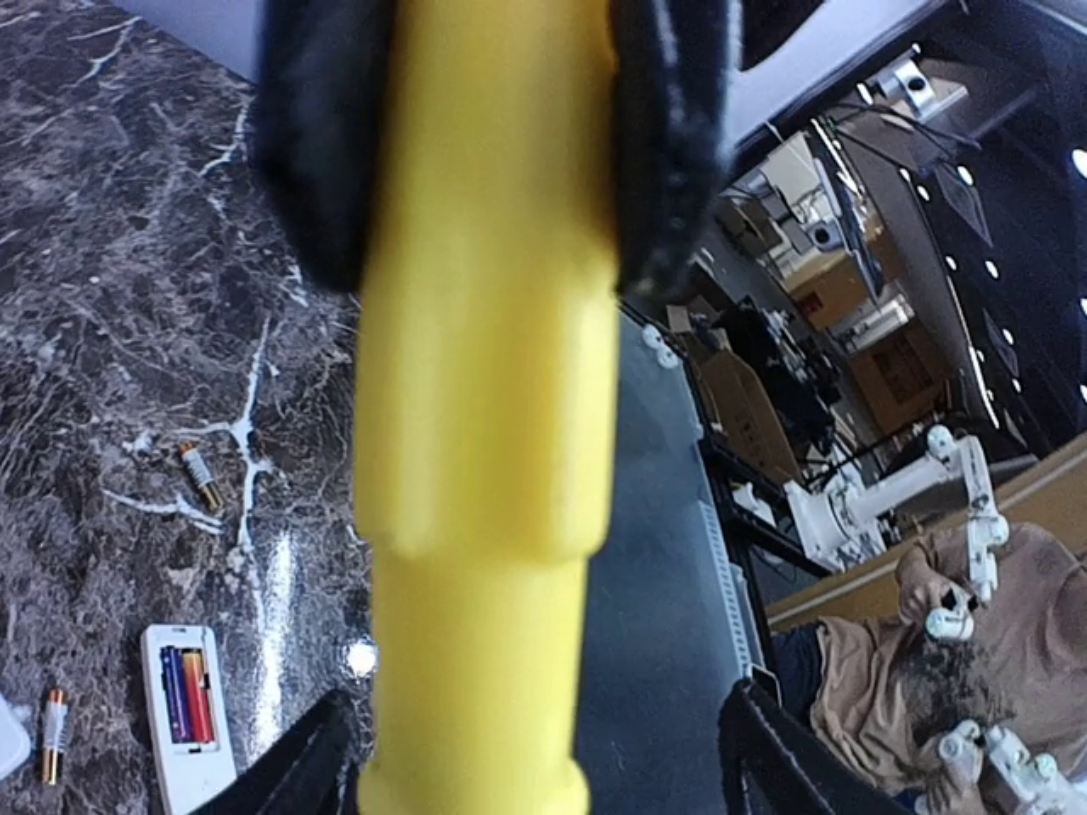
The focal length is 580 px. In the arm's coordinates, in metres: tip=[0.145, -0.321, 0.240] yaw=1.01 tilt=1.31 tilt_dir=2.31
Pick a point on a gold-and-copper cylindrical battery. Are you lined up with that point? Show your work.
Gold-and-copper cylindrical battery: pixel (58, 695)
Where the gripper would land if lowered vertically: (212, 771)
Gap right in the picture ≈ -0.076 m
Gap up in the picture ≈ 0.010 m
Picture right, in the arm's axes = (cos(yaw), sin(yaw)) = (cos(1.01), sin(1.01)) = (0.532, 0.847)
Picture up, in the arm's axes = (-sin(yaw), cos(yaw)) = (-0.847, 0.532)
Move = gap right · picture right + gap up · picture up = -0.076 · (0.532, 0.847) + 0.010 · (-0.847, 0.532) = (-0.049, -0.059) m
New position = tip + move = (0.145, -0.321) + (-0.049, -0.059) = (0.096, -0.380) m
Distance to move = √((-0.049)² + (-0.059)²) = 0.077 m
Lined up (within 0.02 m)? 0.077 ≥ 0.02, so no
